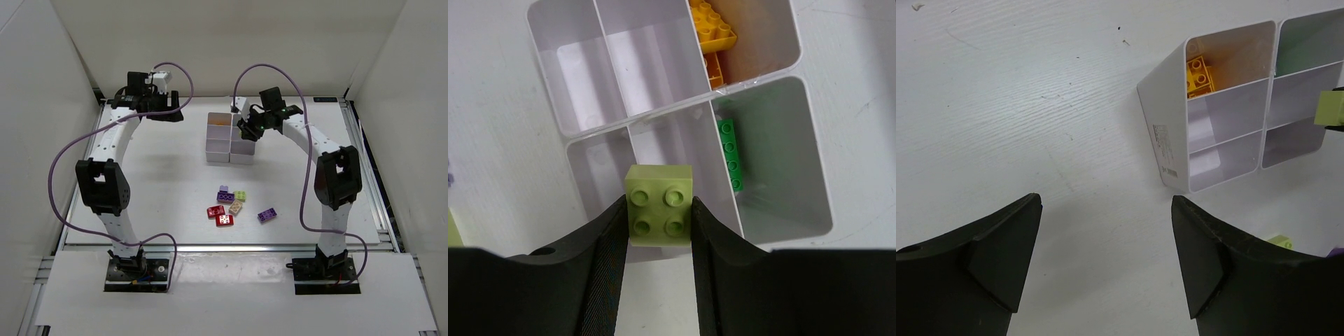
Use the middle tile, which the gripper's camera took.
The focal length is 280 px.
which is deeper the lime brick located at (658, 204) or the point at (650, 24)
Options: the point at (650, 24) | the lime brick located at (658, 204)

the point at (650, 24)

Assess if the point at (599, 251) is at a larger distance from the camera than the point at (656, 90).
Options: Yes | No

No

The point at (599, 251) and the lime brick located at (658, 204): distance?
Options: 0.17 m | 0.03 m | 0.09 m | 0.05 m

0.05 m

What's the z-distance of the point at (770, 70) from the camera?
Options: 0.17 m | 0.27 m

0.17 m

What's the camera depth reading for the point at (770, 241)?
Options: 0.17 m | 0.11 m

0.17 m

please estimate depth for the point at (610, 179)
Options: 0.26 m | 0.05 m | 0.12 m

0.26 m

